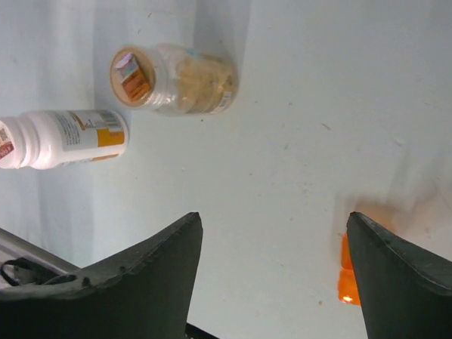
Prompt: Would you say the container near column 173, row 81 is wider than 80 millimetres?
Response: no

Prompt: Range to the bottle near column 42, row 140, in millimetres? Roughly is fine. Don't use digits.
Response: two hundred fifty-six millimetres

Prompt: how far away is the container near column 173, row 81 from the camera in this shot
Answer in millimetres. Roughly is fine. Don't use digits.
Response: two hundred eight millimetres

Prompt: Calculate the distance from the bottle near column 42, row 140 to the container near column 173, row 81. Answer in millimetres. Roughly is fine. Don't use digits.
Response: one hundred thirty-three millimetres

